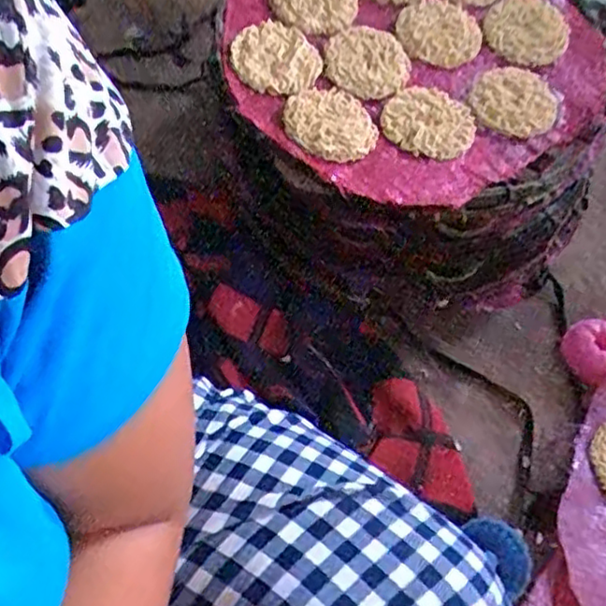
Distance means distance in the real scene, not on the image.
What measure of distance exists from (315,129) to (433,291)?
19.4cm

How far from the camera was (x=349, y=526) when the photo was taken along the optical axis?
38.2 cm

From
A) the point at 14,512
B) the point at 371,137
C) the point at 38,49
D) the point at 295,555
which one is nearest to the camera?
the point at 38,49

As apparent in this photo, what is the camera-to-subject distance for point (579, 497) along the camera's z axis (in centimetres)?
57.6

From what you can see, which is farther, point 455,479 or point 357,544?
point 455,479

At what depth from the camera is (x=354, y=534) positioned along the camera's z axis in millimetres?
378

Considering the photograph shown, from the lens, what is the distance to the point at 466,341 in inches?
25.48

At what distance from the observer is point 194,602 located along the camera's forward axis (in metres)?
0.369

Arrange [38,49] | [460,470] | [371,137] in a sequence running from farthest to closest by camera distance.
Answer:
[460,470] → [371,137] → [38,49]

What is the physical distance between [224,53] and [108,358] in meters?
0.384

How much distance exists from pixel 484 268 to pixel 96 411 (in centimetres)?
45.7

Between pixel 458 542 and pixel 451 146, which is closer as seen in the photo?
pixel 458 542

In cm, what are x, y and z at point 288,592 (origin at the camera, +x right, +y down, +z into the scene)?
(-0.8, 15.4, 35.8)

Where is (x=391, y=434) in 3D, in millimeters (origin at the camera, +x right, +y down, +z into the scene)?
(79, 118, 604)

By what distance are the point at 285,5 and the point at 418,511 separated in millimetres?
432

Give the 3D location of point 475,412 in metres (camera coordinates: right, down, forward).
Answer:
(0.158, 0.101, 0.618)

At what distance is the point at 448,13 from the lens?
23.51 inches

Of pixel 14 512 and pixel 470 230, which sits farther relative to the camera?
pixel 470 230

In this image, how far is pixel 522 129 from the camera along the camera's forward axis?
58.4cm

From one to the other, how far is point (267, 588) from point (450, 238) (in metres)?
0.333

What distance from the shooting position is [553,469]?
1.914 ft

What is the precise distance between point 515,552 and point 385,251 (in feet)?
0.884

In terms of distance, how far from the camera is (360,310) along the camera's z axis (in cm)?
63.1
